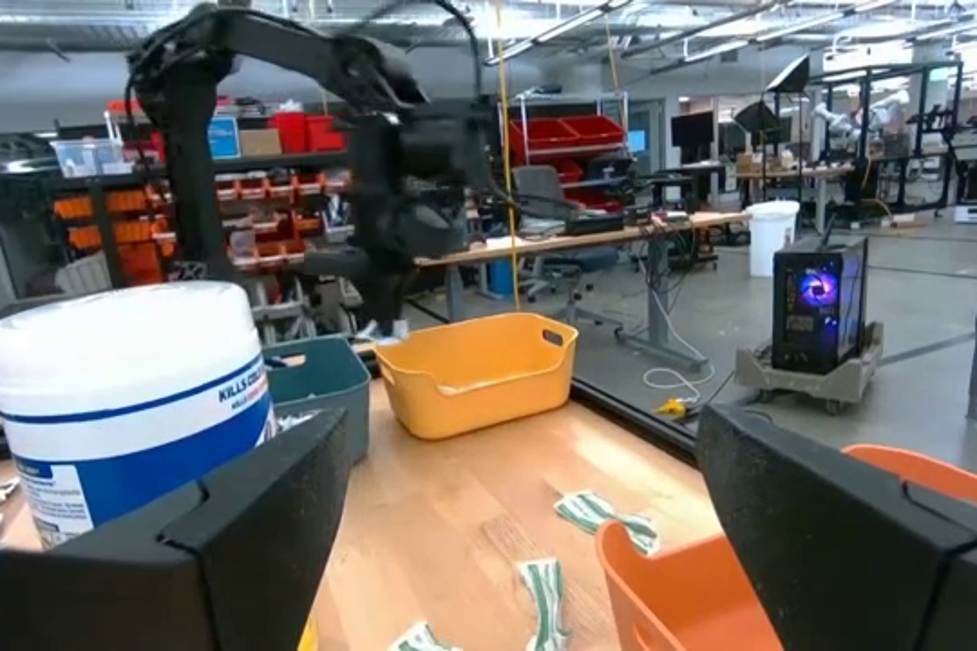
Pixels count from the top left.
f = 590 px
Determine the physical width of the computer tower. Approx. 0.38 m
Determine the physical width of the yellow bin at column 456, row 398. Approx. 0.20 m
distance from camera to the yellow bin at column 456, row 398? Approx. 0.57 m
